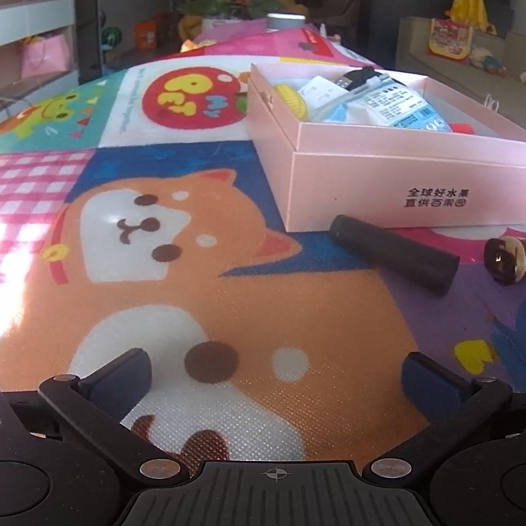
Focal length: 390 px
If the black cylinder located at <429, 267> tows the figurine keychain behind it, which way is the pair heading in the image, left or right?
left
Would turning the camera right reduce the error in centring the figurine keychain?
yes
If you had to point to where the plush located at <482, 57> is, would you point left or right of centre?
right
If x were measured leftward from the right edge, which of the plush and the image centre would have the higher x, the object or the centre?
the centre
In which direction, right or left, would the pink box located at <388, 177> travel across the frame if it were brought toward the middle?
left
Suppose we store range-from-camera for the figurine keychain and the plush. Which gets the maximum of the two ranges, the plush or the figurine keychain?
the plush
